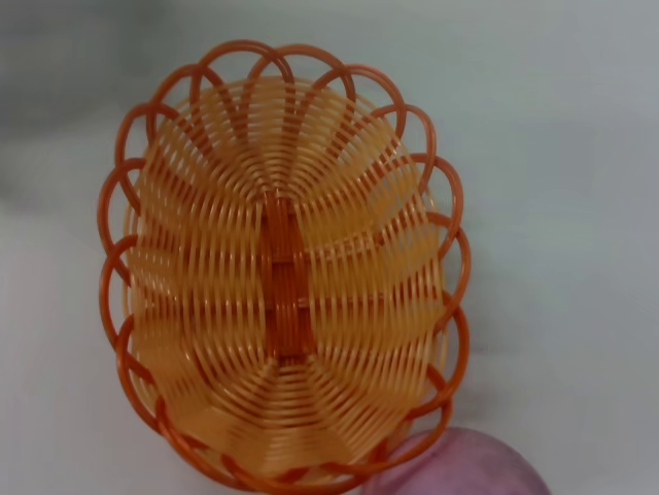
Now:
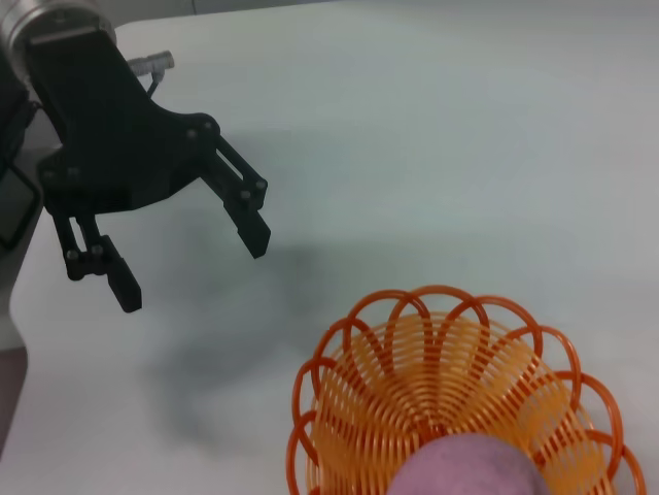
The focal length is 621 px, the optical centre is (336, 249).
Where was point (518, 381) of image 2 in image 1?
[374, 162]
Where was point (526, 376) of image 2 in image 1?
[383, 158]
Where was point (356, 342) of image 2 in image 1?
[206, 97]
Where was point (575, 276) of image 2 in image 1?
[460, 74]
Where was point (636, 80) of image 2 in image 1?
out of view
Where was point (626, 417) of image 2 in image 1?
[474, 214]
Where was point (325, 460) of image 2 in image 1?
[151, 212]
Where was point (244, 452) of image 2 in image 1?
[66, 200]
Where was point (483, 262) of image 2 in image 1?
[369, 44]
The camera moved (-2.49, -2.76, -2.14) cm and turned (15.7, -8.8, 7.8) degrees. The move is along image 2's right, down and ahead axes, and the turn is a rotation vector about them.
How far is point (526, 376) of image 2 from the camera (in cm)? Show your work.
In image 1: (383, 158)
Lens distortion: small
Without the rotation = (383, 158) rotated by (-15.7, 8.8, -7.8) degrees = (479, 317)
Disparity in y = 317 - 376 = -59 px
Pixels from centre = 317 - 249 = 68 px
Depth = (focal length · move down - pixels from centre · move ahead) / disparity = (621 · (-2.76) - 68 · (-2.14)) / (-59) = (-1713.96 - (-145.52)) / (-59) = -1568.44 / (-59) = 26.6 cm
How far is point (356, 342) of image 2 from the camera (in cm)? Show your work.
In image 1: (206, 97)
Lens distortion: small
Without the rotation = (206, 97) rotated by (-15.7, 8.8, -7.8) degrees = (298, 283)
Disparity in y = 283 - 342 = -59 px
Pixels from centre = 283 - 249 = 34 px
Depth = (focal length · move down - pixels from centre · move ahead) / disparity = (621 · (-2.76) - 34 · (-2.14)) / (-59) = (-1713.96 - (-72.76)) / (-59) = -1641.2 / (-59) = 27.8 cm
